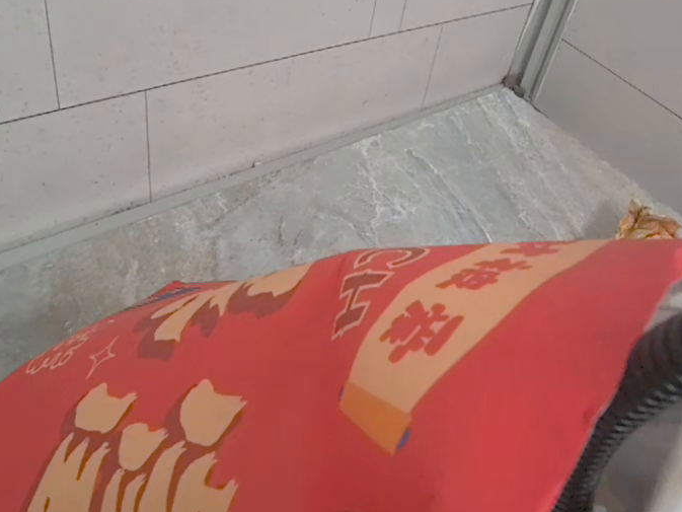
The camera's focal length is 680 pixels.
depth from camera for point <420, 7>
63.2 centimeters.
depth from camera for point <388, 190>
55.5 centimeters.
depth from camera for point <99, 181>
50.8 centimeters.
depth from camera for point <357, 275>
14.3 centimeters.
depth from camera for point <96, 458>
16.5 centimeters.
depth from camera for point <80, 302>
42.5 centimeters.
